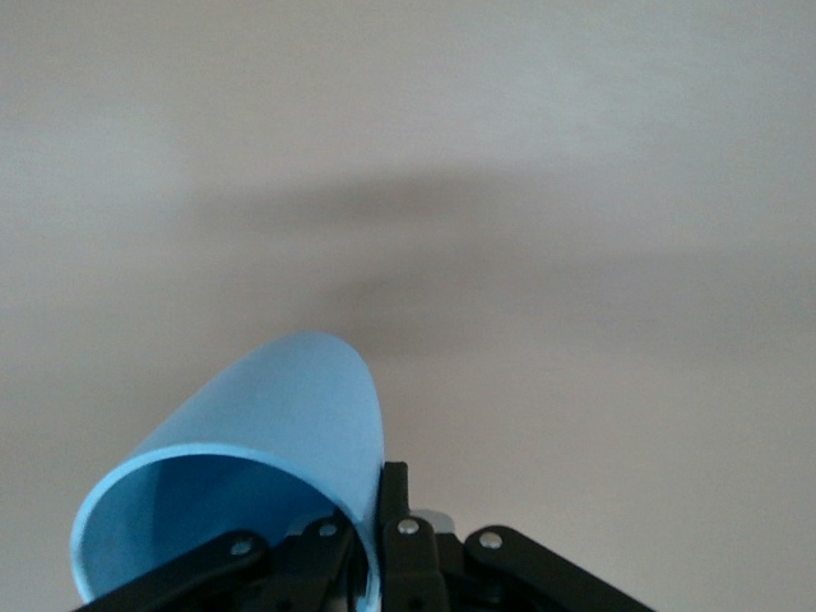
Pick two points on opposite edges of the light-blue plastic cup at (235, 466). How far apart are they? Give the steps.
Actual size ≈ 6.6 cm
Opposite edges: (123, 463), (379, 472)
Size in pixels = √((379 - 123)² + (472 - 463)²) = 256 px
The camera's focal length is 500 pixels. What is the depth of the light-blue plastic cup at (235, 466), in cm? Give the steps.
Distance from the camera = focal length × actual size / size in pixels = 500 × 6.6 / 256 = 12.9 cm
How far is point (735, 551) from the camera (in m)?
0.403
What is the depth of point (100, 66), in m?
0.345
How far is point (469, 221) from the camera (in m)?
0.347
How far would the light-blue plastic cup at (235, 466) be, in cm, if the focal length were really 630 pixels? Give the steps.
Distance from the camera = focal length × actual size / size in pixels = 630 × 6.6 / 256 = 16.2 cm
